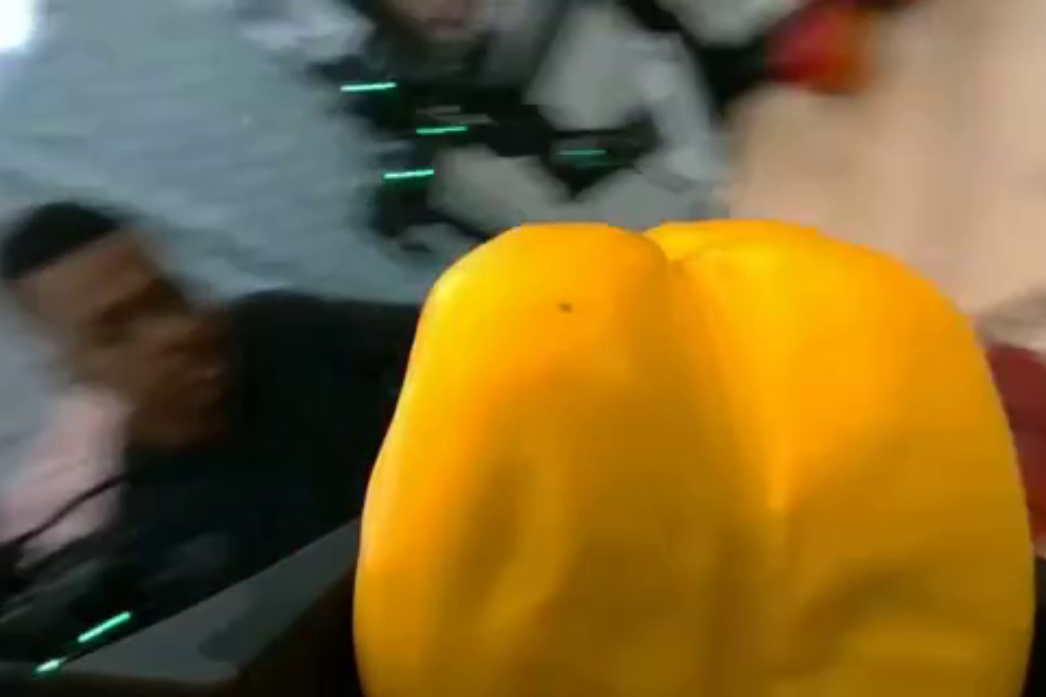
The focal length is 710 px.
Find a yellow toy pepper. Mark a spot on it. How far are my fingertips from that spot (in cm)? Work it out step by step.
Where the fingertips would meet: pixel (653, 518), depth ≈ 10.9 cm
Yellow toy pepper: pixel (694, 558), depth ≈ 6.3 cm
Forward = object depth - fingertip depth = 6.3 - 10.9 = -4.6 cm
Right of the fingertips ≈ -0.1 cm
Down from the fingertips ≈ -0.4 cm
Straight-line distance = sqrt(forward^2 + right^2 + down^2) = sqrt((-4.6)^2 + (-0.1)^2 + (-0.4)^2) = 4.6 cm
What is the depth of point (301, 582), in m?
0.074
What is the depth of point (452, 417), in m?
0.064
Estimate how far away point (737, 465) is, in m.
0.065
